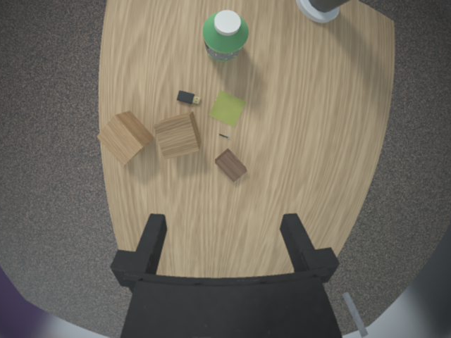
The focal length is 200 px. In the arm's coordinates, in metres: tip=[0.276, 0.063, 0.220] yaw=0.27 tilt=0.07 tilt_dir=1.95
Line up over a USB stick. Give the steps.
USB stick: at (187, 97)
Going straight down, the gripper lands at: (218, 144)
Offset right in the picture ≈ -0.055 m
Offset up in the picture ≈ 0.089 m
Picture right, in the arm's axes = (cos(yaw), sin(yaw)) = (cos(0.27), sin(0.27)) = (0.964, 0.267)
Picture up, in the arm's axes = (-sin(yaw), cos(yaw)) = (-0.267, 0.964)
Move = offset right × picture right + offset up × picture up = -0.055 × (0.964, 0.267) + 0.089 × (-0.267, 0.964) = (-0.077, 0.071) m
Goal = tip + move = (0.276, 0.063) + (-0.077, 0.071) = (0.199, 0.134) m
Length of the move = √((-0.077)² + 0.071²) = 0.105 m
Already lined up (within 0.02 m)? 0.105 ≥ 0.02, so no
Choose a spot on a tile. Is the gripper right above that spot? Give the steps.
Tile: at (227, 108)
Going straight down, the gripper lands at: (218, 144)
Offset right in the picture ≈ 0.014 m
Offset up in the picture ≈ 0.068 m
Picture right, in the arm's axes = (cos(yaw), sin(yaw)) = (cos(0.27), sin(0.27)) = (0.964, 0.267)
Picture up, in the arm's axes = (-sin(yaw), cos(yaw)) = (-0.267, 0.964)
Move = offset right × picture right + offset up × picture up = 0.014 × (0.964, 0.267) + 0.068 × (-0.267, 0.964) = (-0.005, 0.069) m
Goal = tip + move = (0.276, 0.063) + (-0.005, 0.069) = (0.271, 0.132) m
Length of the move = √((-0.005)² + 0.069²) = 0.069 m
Lined up (within 0.02 m)? 0.069 ≥ 0.02, so no
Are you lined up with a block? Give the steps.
Block: at (230, 165)
Going straight down, the gripper lands at: (218, 144)
Offset right in the picture ≈ 0.022 m
Offset up in the picture ≈ -0.033 m
Picture right, in the arm's axes = (cos(yaw), sin(yaw)) = (cos(0.27), sin(0.27)) = (0.964, 0.267)
Picture up, in the arm's axes = (-sin(yaw), cos(yaw)) = (-0.267, 0.964)
Move = offset right × picture right + offset up × picture up = 0.022 × (0.964, 0.267) + (-0.033) × (-0.267, 0.964) = (0.030, -0.026) m
Goal = tip + move = (0.276, 0.063) + (0.030, -0.026) = (0.306, 0.037) m
Length of the move = √(0.030² + (-0.026)²) = 0.040 m
Lined up (within 0.02 m)? 0.040 ≥ 0.02, so no
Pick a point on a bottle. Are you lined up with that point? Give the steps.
Bottle: at (225, 35)
Going straight down, the gripper lands at: (218, 144)
Offset right in the picture ≈ 0.004 m
Offset up in the picture ≈ 0.170 m
Picture right, in the arm's axes = (cos(yaw), sin(yaw)) = (cos(0.27), sin(0.27)) = (0.964, 0.267)
Picture up, in the arm's axes = (-sin(yaw), cos(yaw)) = (-0.267, 0.964)
Move = offset right × picture right + offset up × picture up = 0.004 × (0.964, 0.267) + 0.170 × (-0.267, 0.964) = (-0.042, 0.165) m
Goal = tip + move = (0.276, 0.063) + (-0.042, 0.165) = (0.234, 0.228) m
Length of the move = √((-0.042)² + 0.165²) = 0.170 m
Lined up (within 0.02 m)? 0.170 ≥ 0.02, so no
